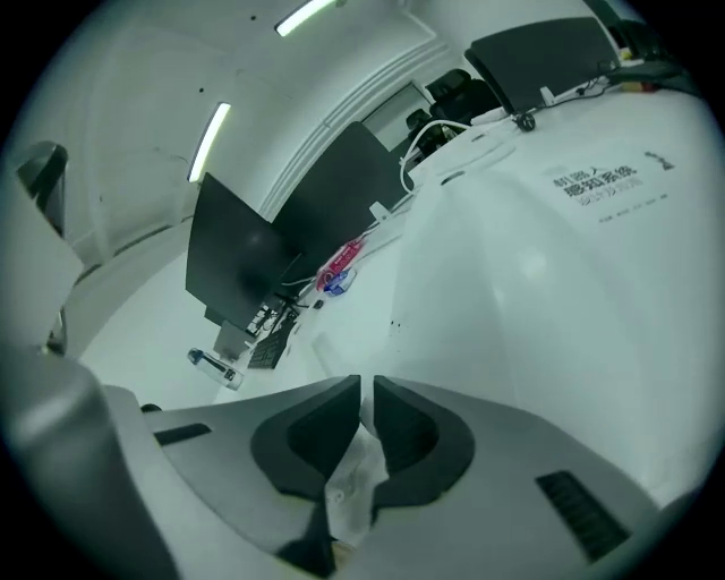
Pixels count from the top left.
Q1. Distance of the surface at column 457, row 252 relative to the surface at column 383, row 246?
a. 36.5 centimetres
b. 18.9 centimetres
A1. b.

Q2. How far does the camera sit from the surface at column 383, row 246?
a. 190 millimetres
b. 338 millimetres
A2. b.

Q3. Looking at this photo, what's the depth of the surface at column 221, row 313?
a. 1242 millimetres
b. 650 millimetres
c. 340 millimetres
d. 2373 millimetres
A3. b.

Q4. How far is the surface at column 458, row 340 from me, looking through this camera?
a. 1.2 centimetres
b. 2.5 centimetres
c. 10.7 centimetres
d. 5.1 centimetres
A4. c.

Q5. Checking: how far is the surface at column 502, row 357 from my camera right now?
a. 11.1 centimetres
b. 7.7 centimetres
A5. b.

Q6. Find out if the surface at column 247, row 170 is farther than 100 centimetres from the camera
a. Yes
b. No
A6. a.

